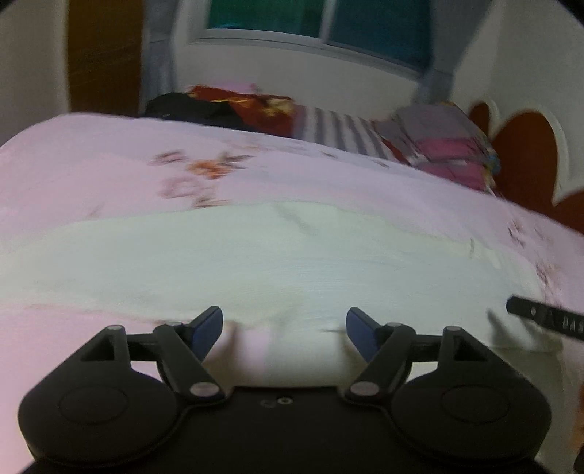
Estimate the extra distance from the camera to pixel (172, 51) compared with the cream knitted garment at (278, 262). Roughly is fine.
Roughly 1.09 m

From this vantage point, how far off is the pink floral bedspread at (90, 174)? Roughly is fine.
Roughly 0.28 m

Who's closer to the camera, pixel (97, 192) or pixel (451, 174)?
Pixel (97, 192)

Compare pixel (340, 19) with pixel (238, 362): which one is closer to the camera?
Pixel (238, 362)

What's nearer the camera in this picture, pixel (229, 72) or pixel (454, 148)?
Pixel (454, 148)

